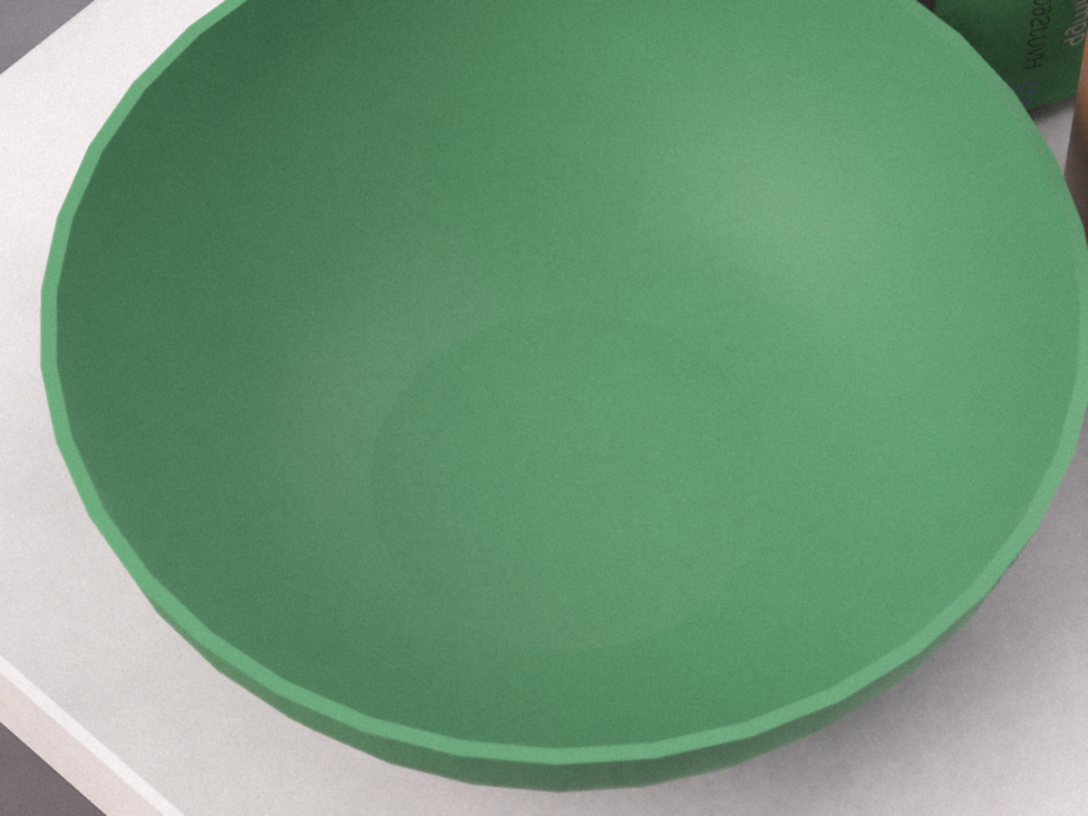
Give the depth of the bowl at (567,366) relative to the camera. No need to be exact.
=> 78 cm
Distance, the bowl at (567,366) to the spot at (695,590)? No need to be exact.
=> 6 cm
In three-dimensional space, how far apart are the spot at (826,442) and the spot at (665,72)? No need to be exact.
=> 8 cm
